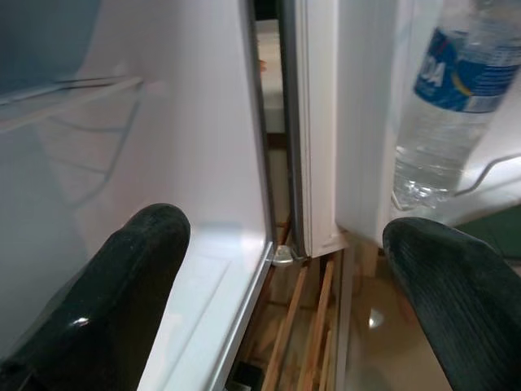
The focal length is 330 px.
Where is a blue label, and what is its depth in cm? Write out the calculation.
Pixel: (469, 81)
Opposite edges: (459, 111), (472, 52)
Size in pixels = √((472 - 459)² + (111 - 52)²) = 60 px
Real size ≈ 4.6 cm
Depth = focal length × real size / size in pixels = 330 × 4.6 / 60 = 25.3 cm
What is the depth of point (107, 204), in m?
0.37
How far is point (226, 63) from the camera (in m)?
0.28
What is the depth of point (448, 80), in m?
0.27
